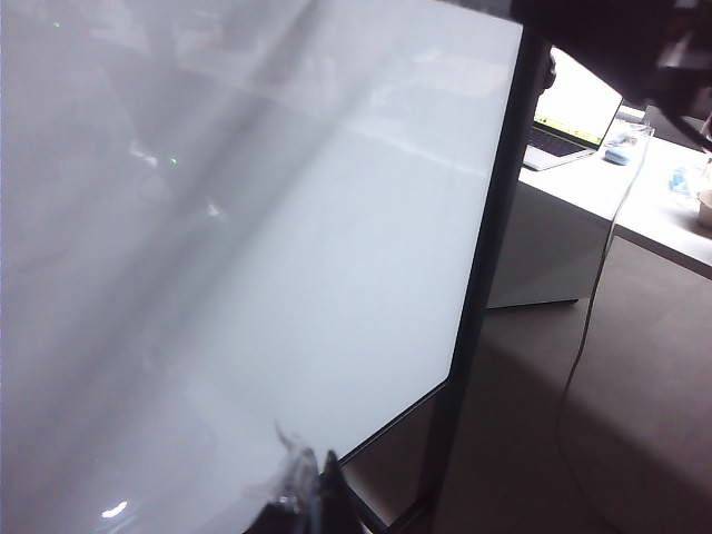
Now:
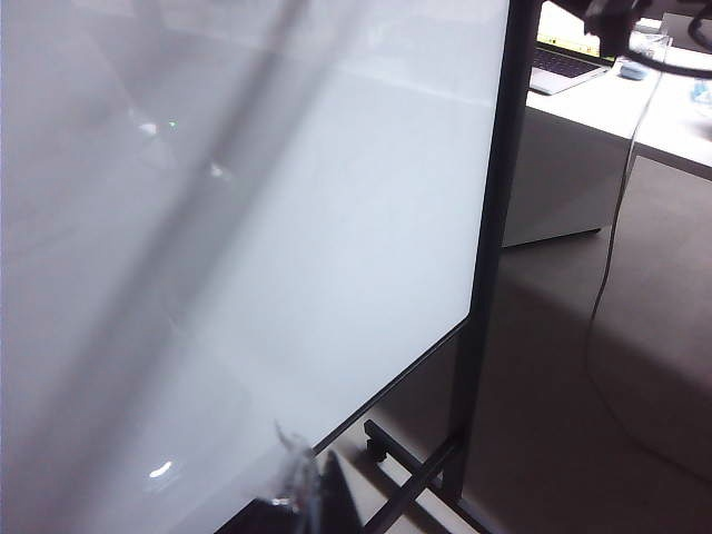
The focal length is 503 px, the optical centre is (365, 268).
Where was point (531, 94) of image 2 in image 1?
[522, 169]
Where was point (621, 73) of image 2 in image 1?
[606, 157]
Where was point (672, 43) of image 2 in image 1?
[654, 134]
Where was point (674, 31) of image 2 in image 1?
[657, 123]
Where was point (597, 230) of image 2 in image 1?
[575, 301]
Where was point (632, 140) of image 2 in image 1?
[613, 222]
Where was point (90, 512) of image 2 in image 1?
out of view
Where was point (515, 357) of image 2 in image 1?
[488, 421]
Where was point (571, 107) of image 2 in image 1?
[557, 184]
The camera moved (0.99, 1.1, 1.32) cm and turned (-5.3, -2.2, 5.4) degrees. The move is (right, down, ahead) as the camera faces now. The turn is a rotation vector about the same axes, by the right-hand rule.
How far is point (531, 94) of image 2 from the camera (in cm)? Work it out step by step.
In image 1: (522, 169)
Lens distortion: small
Corrected for the turn = (522, 169) rotated by (5.3, 2.2, -5.4) degrees = (535, 102)
Parallax in y = 102 − 94 = 8 px, too small to triangulate
Depth by eye ≈ 113.7 cm
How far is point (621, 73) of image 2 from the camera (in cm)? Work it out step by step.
In image 1: (606, 157)
Lens distortion: small
Corrected for the turn = (606, 157) rotated by (5.3, 2.2, -5.4) degrees = (623, 80)
Parallax in y = 80 − 73 = 7 px, too small to triangulate
Depth by eye ≈ 119.8 cm
